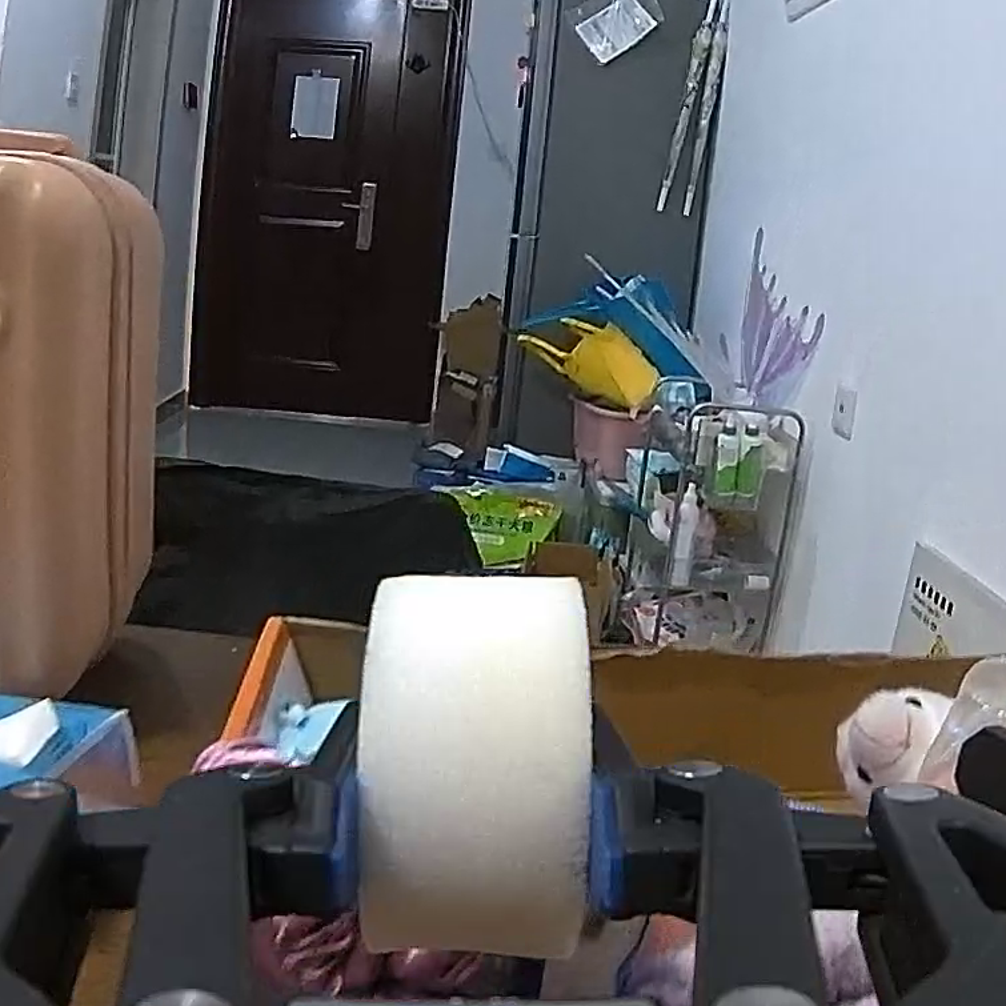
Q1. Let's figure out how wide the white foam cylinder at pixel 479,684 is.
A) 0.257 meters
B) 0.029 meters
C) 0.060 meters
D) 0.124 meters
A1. B

